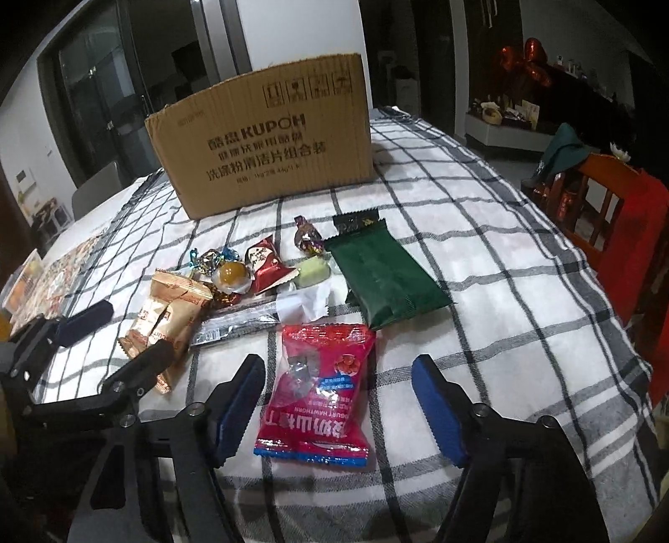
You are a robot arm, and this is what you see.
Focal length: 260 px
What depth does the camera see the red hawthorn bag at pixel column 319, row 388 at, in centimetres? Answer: About 11.7 cm.
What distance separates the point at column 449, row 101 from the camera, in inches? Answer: Approximately 79.0 in.
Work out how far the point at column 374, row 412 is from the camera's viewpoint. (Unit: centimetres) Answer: Depth: 12.4 cm.
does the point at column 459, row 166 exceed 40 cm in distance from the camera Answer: no
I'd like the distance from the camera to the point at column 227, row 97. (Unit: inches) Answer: Roughly 6.9 in from the viewpoint.
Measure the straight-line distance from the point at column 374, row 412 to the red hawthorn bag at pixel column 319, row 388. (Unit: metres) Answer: approx 0.034 m
